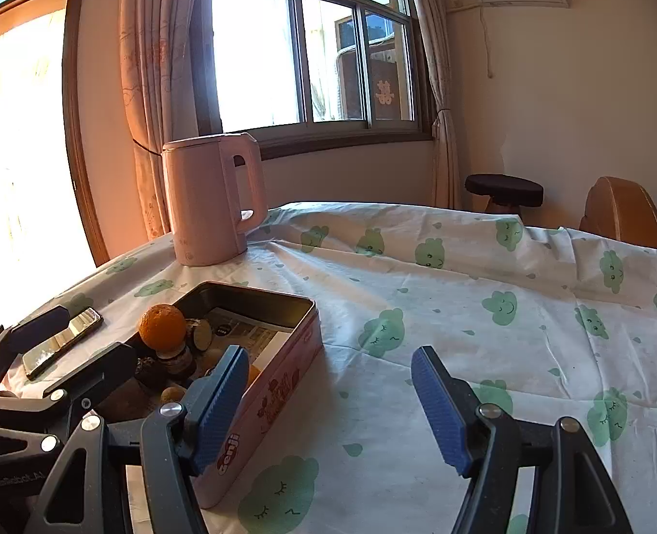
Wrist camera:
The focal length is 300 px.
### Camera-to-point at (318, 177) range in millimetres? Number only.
1522

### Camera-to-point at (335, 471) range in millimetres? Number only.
162

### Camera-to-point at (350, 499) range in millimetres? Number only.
143

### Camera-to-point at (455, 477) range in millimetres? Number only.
144

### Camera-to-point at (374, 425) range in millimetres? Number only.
194

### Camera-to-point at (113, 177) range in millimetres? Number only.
853

